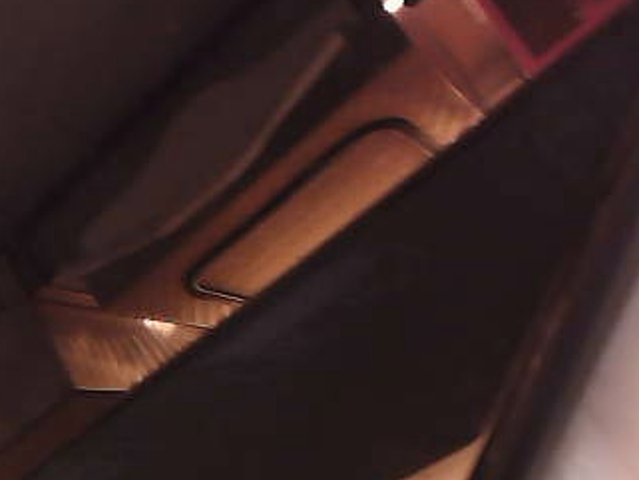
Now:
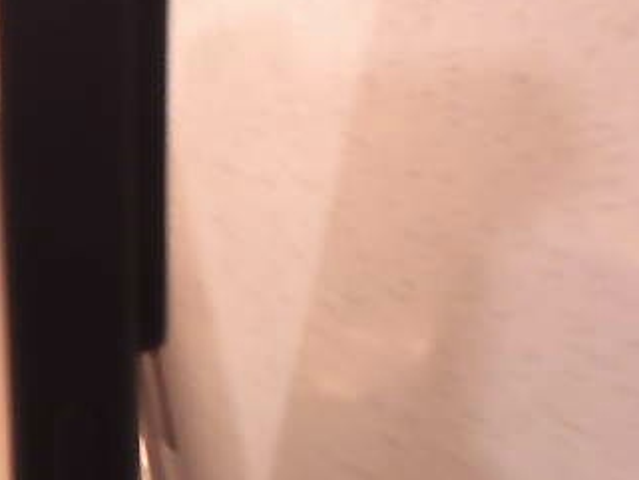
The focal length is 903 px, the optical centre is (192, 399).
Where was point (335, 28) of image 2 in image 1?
out of view
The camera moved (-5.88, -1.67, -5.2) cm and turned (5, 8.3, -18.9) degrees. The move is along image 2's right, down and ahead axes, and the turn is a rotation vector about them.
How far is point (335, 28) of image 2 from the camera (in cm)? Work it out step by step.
In image 1: out of view, so can't triangulate
Depth by eye ≈ 18.8 cm
